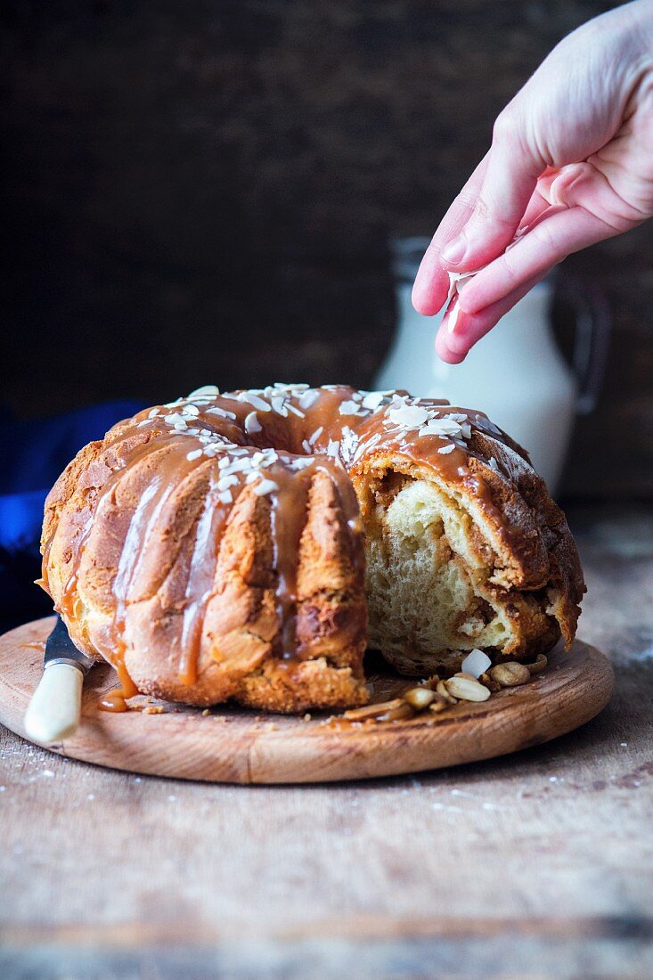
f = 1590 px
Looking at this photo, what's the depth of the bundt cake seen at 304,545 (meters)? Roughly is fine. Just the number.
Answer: 0.66
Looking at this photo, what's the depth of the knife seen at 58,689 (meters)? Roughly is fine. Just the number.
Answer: 0.66
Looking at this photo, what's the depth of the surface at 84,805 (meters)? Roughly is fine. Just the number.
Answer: 0.62
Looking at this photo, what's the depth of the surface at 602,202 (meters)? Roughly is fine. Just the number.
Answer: 0.72
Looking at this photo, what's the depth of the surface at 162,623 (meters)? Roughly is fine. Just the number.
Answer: 0.66
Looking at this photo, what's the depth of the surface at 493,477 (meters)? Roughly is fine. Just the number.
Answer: 0.70
